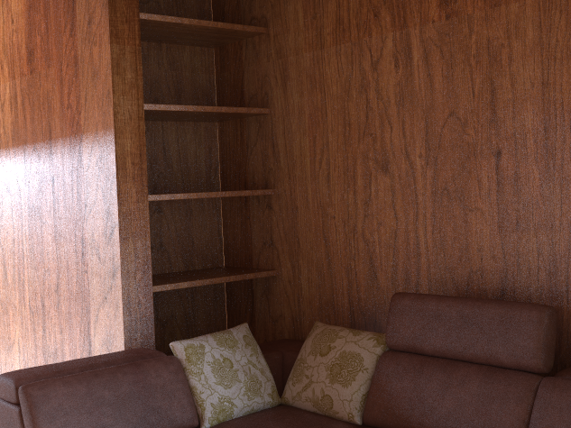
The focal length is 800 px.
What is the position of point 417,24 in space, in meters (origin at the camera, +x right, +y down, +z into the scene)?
(0.50, -0.73, 3.07)

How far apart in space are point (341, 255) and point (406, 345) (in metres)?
0.66

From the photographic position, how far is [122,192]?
319cm

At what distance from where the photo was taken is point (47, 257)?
3689 mm

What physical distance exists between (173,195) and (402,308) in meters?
1.08

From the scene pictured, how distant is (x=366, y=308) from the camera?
3356 mm

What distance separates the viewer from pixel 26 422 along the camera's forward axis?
8.46 feet

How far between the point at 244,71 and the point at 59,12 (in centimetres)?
91

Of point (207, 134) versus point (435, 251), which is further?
point (207, 134)

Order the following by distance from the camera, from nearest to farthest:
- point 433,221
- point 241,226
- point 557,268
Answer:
1. point 557,268
2. point 433,221
3. point 241,226

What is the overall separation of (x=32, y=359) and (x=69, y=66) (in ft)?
4.78

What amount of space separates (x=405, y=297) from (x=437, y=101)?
0.75m

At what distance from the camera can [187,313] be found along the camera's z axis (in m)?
3.91

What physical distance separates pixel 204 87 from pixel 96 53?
0.83m

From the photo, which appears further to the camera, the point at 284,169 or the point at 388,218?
the point at 284,169

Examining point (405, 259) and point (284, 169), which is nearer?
point (405, 259)

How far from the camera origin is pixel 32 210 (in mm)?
3783

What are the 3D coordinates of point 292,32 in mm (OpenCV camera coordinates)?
(32, -818, 3592)

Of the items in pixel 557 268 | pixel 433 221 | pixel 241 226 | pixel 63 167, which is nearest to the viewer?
pixel 557 268

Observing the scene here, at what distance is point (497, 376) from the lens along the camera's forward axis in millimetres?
2574

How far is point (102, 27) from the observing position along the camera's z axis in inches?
126

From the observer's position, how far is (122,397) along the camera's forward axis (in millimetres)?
2759

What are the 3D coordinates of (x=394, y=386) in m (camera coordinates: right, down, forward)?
(0.38, 0.60, 2.82)
